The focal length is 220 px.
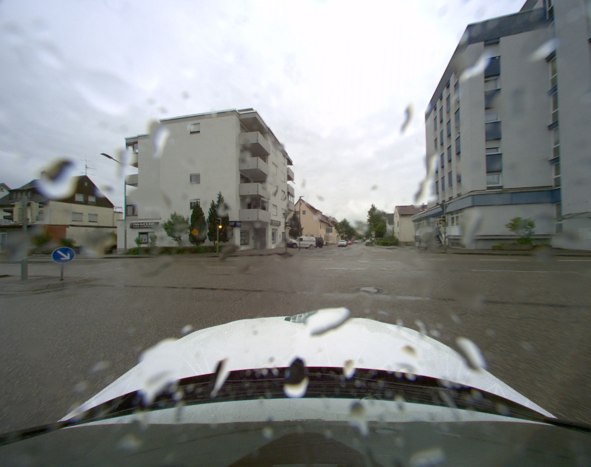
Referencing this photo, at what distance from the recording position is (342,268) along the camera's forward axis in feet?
31.1

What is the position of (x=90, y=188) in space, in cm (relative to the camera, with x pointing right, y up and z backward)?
(-3089, 640, -3260)

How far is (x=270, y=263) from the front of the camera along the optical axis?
39.0ft

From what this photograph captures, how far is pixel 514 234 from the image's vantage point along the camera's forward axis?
61.1 ft

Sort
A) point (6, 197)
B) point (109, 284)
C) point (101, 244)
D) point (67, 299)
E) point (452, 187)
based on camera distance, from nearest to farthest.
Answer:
1. point (67, 299)
2. point (109, 284)
3. point (452, 187)
4. point (101, 244)
5. point (6, 197)

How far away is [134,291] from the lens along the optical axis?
21.5 feet

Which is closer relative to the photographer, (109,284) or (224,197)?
(109,284)

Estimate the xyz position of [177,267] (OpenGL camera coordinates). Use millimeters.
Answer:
(-6345, -1827, -11504)

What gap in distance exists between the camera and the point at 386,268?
9.03 meters

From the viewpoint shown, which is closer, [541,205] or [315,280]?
[315,280]

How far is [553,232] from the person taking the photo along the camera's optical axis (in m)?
17.8

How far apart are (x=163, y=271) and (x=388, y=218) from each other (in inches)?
2987

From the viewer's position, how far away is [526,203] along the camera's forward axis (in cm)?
1834

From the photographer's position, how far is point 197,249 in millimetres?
19860

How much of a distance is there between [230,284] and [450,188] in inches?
1051

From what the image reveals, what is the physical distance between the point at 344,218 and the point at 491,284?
5741cm

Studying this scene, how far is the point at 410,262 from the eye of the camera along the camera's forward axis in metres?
10.9

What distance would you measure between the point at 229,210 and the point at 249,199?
3812 mm

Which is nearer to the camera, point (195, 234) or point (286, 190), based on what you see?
point (195, 234)

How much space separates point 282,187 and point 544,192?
27.1 meters

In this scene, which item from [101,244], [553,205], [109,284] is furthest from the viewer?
[101,244]

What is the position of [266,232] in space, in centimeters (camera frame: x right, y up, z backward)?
(-403, 3, -2691)

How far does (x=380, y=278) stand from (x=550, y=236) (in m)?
20.4
